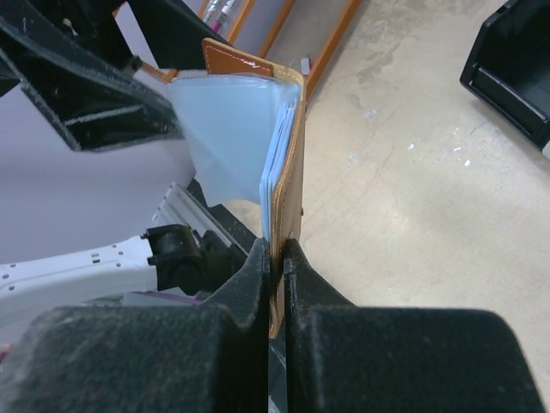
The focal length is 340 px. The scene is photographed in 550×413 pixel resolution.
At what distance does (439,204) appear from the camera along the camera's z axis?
0.38 metres

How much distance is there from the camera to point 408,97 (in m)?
0.45

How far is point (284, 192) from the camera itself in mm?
108

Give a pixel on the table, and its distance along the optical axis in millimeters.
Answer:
[430,198], 391 millimeters

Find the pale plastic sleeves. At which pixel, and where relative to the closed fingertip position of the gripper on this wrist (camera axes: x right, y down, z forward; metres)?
(228, 129), offset (-0.027, -0.060, 0.034)

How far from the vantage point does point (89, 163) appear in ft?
2.08

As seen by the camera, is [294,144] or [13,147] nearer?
[294,144]

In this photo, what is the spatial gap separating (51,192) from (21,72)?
53.2 cm

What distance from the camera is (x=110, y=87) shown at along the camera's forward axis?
0.602 ft

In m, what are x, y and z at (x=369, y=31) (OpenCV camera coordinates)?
(0.139, -0.279, 0.519)

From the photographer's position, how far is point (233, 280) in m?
0.10

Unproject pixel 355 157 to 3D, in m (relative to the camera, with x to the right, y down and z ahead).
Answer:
(0.105, -0.076, 0.474)

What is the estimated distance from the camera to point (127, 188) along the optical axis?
70.2cm

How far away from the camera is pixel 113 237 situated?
0.74 m

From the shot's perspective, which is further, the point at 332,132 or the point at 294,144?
the point at 332,132

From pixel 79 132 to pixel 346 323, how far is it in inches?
8.81

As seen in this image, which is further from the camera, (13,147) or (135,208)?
(135,208)

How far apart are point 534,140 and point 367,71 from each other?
10.29 inches

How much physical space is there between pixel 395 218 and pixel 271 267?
33.3cm
